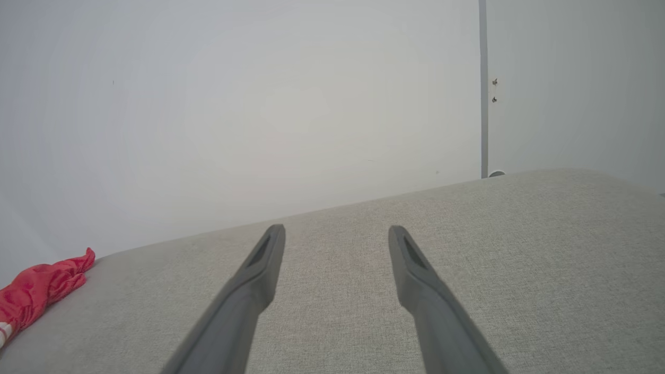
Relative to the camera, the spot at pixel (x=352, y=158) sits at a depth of 0.61 m.
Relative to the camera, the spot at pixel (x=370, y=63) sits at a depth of 0.53 m.
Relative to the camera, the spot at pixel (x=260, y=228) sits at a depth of 0.48 m.
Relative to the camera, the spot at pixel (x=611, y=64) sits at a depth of 0.54 m.
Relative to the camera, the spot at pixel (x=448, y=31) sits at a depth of 0.50 m.
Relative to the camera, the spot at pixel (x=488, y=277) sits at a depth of 0.25 m.
